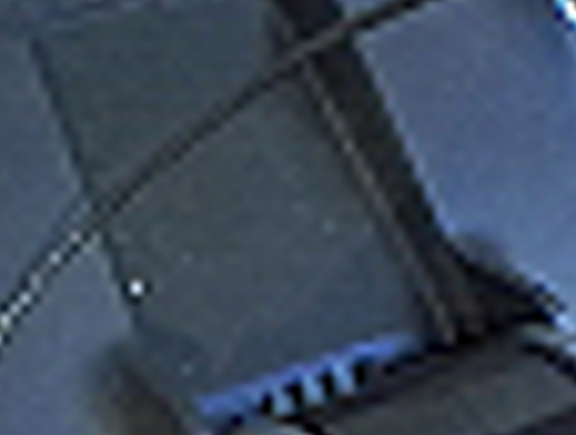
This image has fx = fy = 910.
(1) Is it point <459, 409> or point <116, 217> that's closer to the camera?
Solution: point <459, 409>
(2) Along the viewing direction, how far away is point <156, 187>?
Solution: 19.4 inches
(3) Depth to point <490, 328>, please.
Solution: 20.2 inches
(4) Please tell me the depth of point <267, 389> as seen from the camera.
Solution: 18.3 inches
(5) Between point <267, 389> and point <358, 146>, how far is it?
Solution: 6.3 inches
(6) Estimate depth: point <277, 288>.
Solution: 19.6 inches
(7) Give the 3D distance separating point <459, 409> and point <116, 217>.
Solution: 7.9 inches
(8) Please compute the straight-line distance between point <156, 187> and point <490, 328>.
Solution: 7.7 inches
